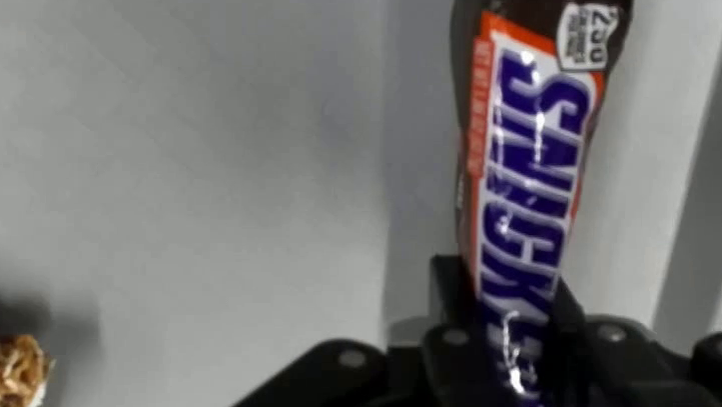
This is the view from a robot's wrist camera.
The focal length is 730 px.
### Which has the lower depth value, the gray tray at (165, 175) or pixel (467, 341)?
pixel (467, 341)

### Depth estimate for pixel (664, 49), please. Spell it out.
eighteen centimetres

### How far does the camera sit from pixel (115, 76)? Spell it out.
seventeen centimetres

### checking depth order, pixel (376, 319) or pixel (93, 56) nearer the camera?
pixel (93, 56)

